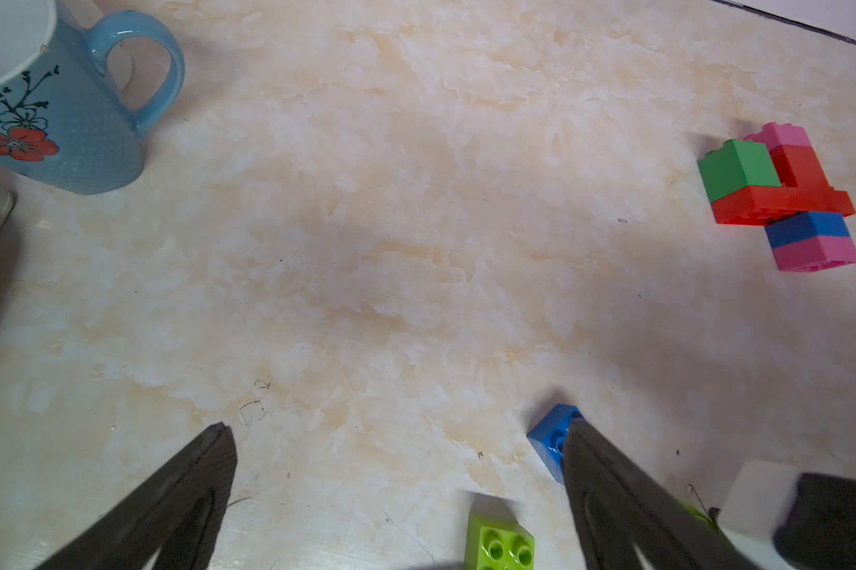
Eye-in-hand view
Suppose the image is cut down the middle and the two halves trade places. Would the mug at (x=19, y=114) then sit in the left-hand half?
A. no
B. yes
A.
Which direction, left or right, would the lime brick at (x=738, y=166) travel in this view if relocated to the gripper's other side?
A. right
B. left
B.
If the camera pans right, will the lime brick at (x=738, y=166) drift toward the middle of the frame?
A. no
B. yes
B.
